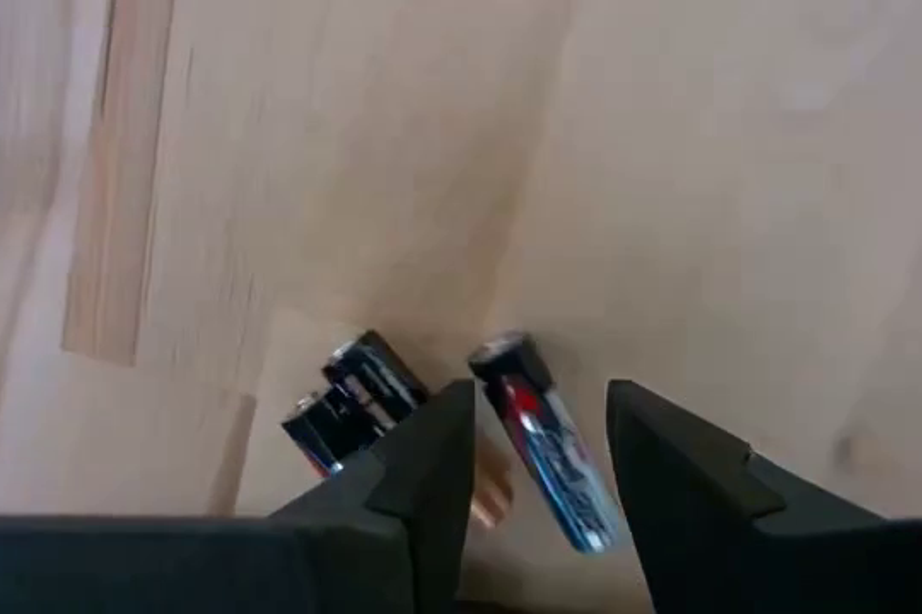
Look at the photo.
the move, not forward, that aims the claw at the dark battery at [367, 372]?
A. 37 millimeters right; 4 millimeters up
B. 37 millimeters left; 4 millimeters up
Answer: B
How far to go forward till I'm level with the dark battery at [367, 372]?
Answer: 6 millimeters
